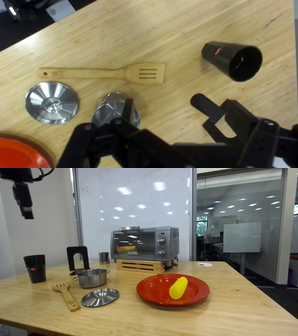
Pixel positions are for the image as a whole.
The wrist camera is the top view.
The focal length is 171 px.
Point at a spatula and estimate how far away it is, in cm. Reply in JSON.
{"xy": [97, 72], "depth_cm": 40.5}
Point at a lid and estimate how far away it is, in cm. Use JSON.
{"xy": [52, 102], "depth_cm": 41.3}
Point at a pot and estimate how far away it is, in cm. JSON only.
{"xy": [110, 110], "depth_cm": 41.6}
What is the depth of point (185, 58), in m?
0.452
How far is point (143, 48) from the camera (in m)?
0.415
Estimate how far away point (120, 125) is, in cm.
11.1
